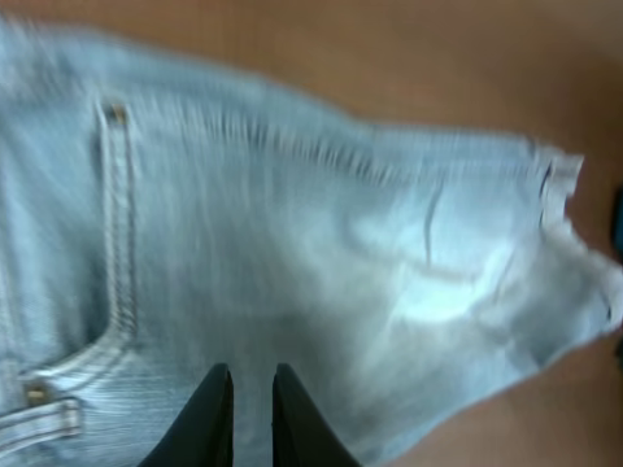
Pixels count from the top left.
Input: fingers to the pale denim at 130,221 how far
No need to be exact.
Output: Something like 14 centimetres.
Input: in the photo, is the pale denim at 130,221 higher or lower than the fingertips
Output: In the photo, the pale denim at 130,221 appears higher than the fingertips.
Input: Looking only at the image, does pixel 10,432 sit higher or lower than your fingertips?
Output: Pixel 10,432 is lower in the image.
